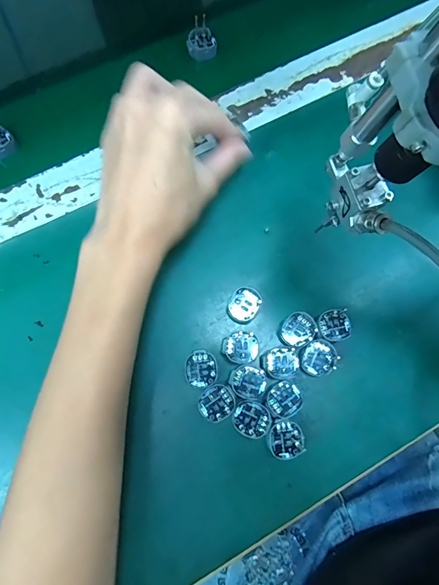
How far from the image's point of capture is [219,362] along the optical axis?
0.269 m

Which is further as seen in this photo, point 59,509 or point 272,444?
point 272,444

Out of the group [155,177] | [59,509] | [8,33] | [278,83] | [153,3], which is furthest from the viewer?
[8,33]

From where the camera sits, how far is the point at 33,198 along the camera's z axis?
0.302 metres

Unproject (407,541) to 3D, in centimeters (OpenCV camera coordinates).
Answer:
(21.0, 27.9, 39.3)

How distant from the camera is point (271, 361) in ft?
0.893

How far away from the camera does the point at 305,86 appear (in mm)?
339

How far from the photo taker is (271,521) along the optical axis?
10.00 inches

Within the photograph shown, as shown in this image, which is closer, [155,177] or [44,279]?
[155,177]

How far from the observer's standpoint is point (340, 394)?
28.0cm

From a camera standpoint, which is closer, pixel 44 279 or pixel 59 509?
pixel 59 509

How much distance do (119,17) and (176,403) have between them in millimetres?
684

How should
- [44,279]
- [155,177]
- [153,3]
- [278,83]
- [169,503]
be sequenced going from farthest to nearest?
[153,3] → [278,83] → [44,279] → [169,503] → [155,177]

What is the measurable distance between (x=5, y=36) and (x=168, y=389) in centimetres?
111.2

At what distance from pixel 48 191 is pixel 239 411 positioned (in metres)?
0.244

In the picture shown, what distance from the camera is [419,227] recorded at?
1.008 feet

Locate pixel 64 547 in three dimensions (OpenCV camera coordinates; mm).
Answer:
(-77, 127, 175)

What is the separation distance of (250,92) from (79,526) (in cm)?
36.2

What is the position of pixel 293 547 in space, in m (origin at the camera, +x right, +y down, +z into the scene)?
(0.090, 0.311, 0.429)

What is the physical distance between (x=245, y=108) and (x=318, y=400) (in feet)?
0.882

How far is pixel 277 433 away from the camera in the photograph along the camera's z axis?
0.259 metres

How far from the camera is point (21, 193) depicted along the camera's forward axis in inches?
11.97

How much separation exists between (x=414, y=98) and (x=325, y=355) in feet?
0.613
